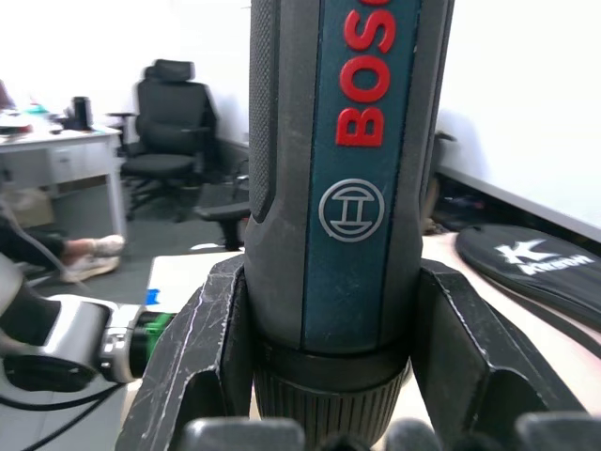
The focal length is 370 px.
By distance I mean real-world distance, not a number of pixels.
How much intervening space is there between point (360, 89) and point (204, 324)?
1.85 inches

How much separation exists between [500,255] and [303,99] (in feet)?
2.296

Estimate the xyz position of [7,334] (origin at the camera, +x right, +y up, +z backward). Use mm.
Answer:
(-207, -81, -251)

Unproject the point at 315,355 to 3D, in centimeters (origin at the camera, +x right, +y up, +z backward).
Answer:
(0.2, -2.7, -7.4)

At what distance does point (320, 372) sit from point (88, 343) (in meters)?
0.278

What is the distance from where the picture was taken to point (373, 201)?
0.213 ft

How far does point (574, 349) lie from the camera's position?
470 mm

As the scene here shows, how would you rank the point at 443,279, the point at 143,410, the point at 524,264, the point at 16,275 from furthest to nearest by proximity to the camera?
1. the point at 524,264
2. the point at 16,275
3. the point at 443,279
4. the point at 143,410

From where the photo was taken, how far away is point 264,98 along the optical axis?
64 millimetres

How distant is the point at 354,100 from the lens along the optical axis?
6.0 centimetres

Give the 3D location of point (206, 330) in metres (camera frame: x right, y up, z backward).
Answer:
(-0.017, -0.019, -0.062)

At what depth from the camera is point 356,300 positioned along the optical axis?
0.070 meters

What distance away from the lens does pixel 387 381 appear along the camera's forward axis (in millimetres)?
80

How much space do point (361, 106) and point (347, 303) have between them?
0.035 m

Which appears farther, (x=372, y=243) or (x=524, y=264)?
(x=524, y=264)

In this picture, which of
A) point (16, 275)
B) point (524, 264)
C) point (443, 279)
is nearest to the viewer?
point (443, 279)

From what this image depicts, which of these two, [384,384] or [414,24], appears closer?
[414,24]

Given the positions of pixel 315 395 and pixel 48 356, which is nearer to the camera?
pixel 315 395

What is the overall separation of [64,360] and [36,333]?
2.9 centimetres

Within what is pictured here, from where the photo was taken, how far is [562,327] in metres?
0.507

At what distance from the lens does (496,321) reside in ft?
0.209

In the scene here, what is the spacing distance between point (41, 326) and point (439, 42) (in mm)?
322

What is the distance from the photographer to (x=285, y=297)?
0.230 feet
